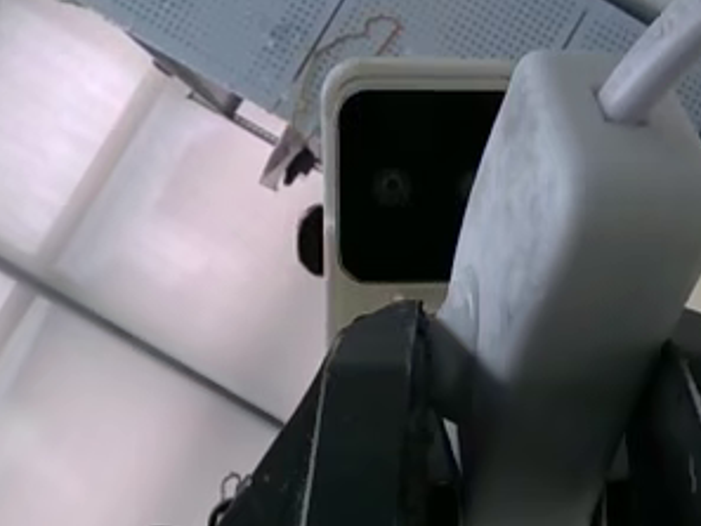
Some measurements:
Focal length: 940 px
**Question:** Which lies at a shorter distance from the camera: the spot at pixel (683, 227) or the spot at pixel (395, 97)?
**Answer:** spot at pixel (683, 227)

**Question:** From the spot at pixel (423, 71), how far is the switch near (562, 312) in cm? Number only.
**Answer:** 10.7

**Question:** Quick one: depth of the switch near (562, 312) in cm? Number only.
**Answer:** 7.7

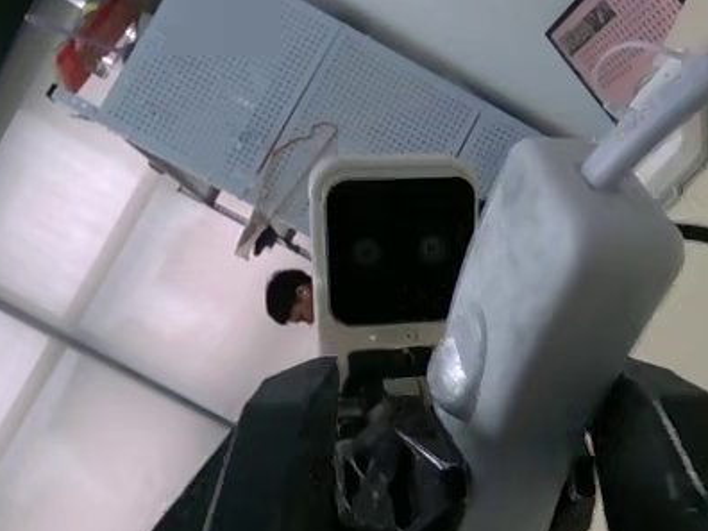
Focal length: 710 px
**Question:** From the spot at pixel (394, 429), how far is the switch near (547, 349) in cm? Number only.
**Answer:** 2.9

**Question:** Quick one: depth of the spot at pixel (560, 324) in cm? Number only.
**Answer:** 7.3

